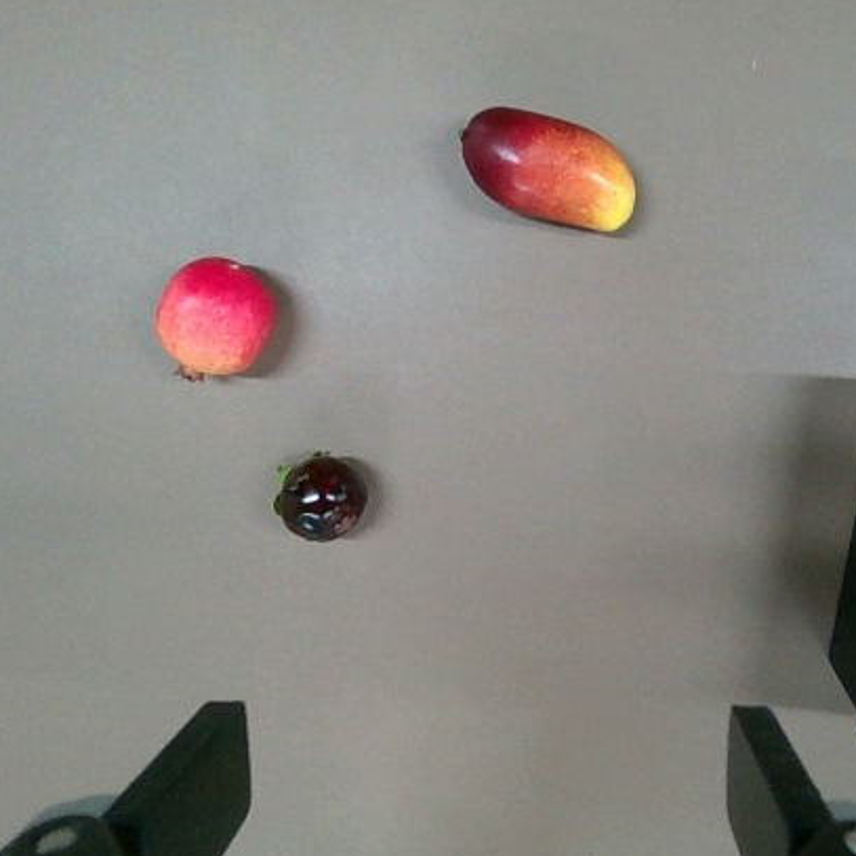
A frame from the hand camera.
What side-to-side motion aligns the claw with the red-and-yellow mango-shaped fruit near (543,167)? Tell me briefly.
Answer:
Should be 1.3cm to the right.
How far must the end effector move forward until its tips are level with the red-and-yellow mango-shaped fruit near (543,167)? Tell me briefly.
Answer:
37.4cm in the pointing direction.
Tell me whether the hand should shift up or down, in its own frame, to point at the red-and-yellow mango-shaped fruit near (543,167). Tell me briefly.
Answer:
The gripper should go up.
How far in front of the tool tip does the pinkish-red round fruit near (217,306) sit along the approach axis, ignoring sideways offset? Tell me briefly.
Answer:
Approximately 37.1cm.
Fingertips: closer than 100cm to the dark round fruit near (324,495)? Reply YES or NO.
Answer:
YES
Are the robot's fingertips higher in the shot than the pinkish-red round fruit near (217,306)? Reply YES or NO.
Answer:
NO.
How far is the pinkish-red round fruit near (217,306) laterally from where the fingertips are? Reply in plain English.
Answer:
Roughly 19.8cm to the left for the pinkish-red round fruit near (217,306).
